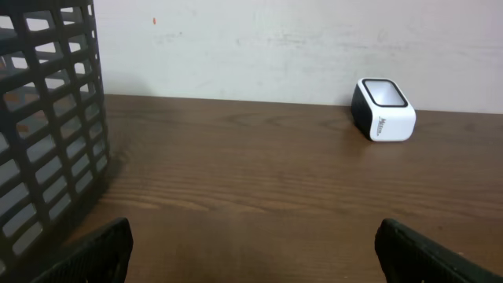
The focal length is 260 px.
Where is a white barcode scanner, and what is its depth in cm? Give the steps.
Location: (383, 112)
Edges: (351, 109), (413, 109)
Size in the image = 413 - 351 = 62 px
Physical size: about 11.6 cm
Distance = focal length * physical size / size in the image = 260 * 11.6 / 62 = 48.6 cm
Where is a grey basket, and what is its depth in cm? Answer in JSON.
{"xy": [53, 123], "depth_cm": 21.7}
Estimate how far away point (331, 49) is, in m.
0.55
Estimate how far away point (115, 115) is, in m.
0.51
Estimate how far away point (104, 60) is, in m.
0.56
